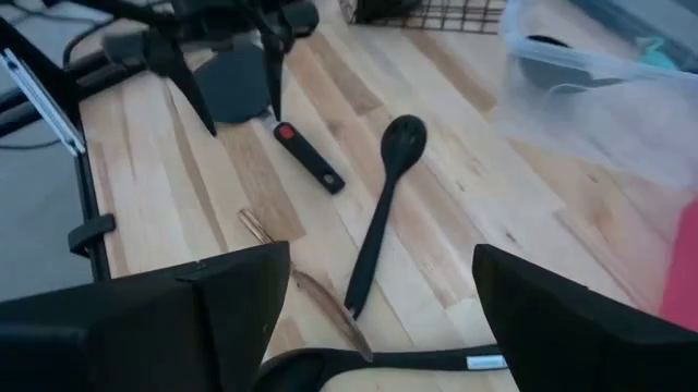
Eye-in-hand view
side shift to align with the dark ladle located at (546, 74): Right 169mm
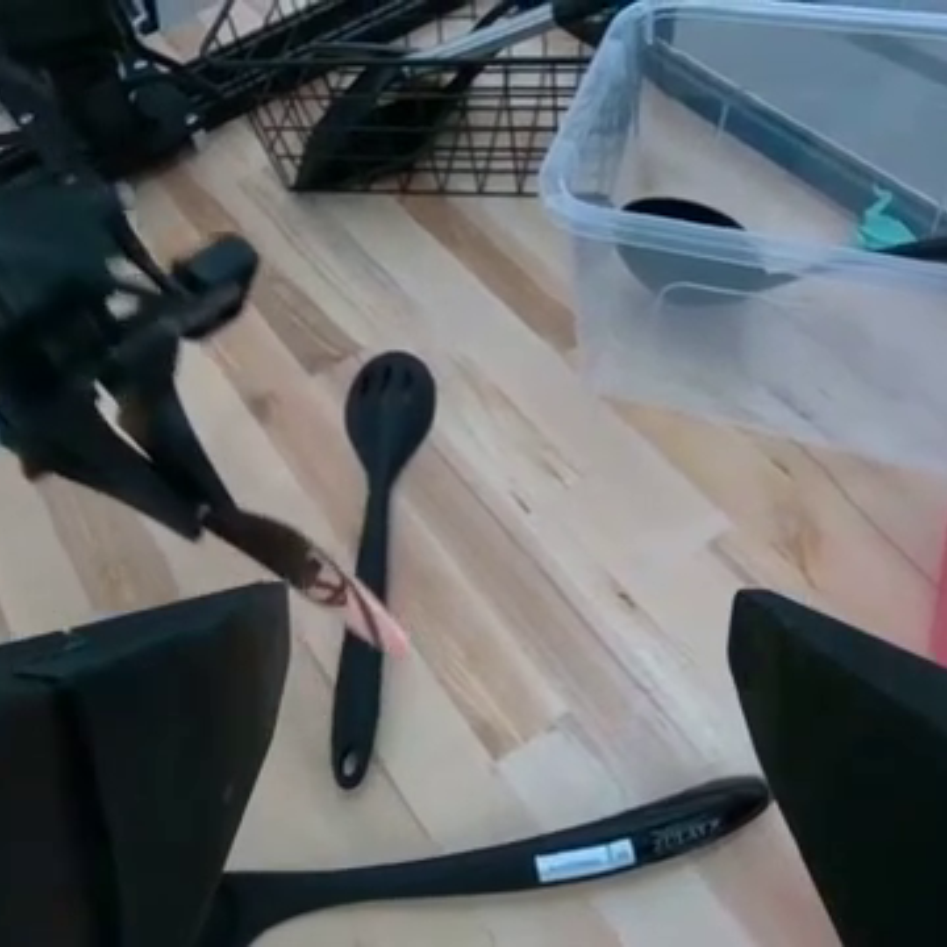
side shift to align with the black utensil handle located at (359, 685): Left 47mm
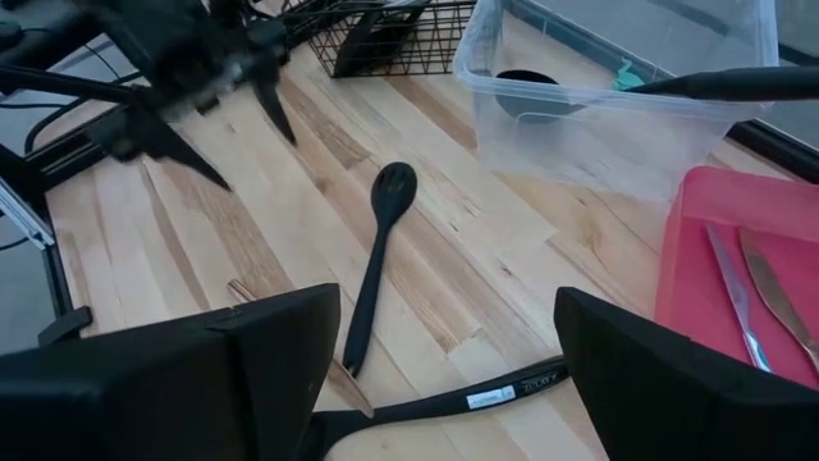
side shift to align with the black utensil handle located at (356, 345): Left 63mm
